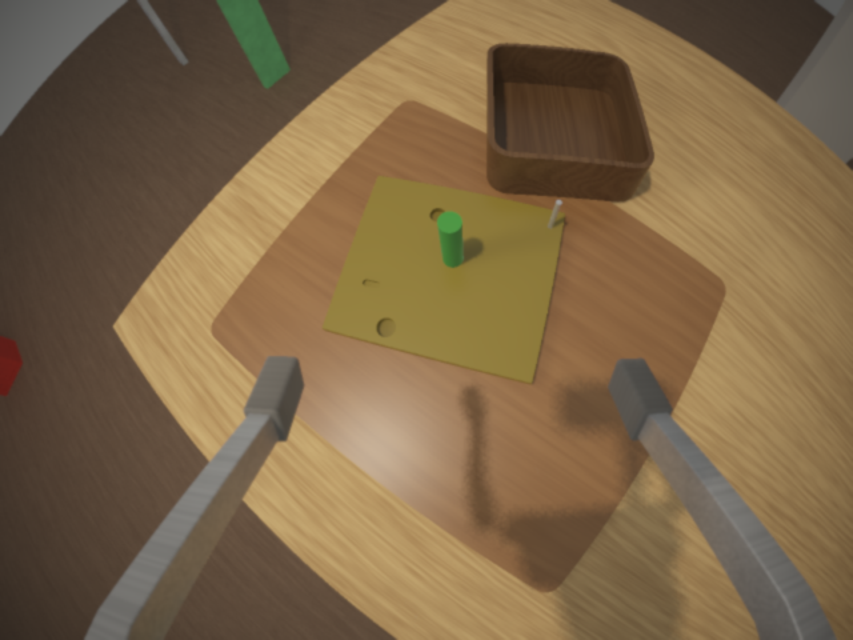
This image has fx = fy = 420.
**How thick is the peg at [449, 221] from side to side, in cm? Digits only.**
1.7

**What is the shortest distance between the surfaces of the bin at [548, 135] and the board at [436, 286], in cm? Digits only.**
1.1

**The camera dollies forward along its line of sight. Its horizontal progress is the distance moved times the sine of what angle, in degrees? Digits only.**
17

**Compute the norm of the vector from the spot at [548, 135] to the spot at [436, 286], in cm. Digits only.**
19.0

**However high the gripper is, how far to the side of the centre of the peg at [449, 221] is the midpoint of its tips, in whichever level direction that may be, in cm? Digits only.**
12.1

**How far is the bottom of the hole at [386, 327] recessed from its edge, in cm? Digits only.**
0.7

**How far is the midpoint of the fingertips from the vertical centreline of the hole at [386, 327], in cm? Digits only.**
8.8

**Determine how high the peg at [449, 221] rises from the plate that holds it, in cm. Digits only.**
5.9

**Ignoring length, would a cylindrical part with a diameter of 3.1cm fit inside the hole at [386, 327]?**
no

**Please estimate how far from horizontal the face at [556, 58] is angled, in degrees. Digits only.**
90

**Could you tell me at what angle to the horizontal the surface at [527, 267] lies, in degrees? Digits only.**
0

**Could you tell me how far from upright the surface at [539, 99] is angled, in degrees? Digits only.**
90

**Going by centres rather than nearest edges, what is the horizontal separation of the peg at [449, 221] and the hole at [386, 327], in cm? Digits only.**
7.7

